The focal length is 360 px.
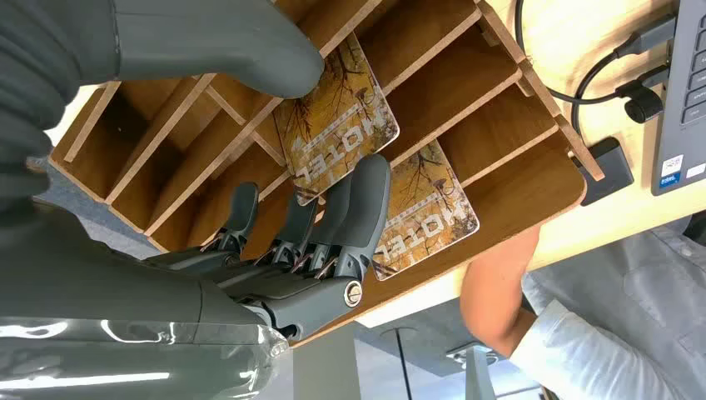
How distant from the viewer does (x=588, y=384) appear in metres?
0.431

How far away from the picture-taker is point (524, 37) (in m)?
0.251

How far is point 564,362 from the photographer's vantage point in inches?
17.35

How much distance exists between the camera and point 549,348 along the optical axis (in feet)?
1.463

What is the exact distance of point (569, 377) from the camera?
0.439m

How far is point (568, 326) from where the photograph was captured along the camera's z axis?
0.447m
